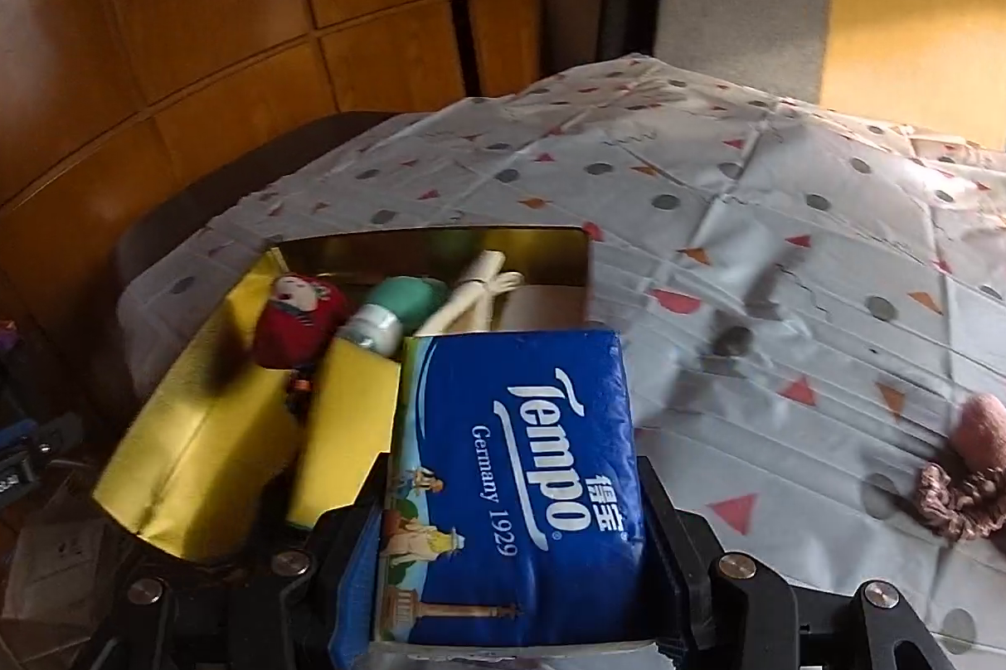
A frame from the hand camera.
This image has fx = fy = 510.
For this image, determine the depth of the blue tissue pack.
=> 0.090 m
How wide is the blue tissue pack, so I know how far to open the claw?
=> 0.049 m
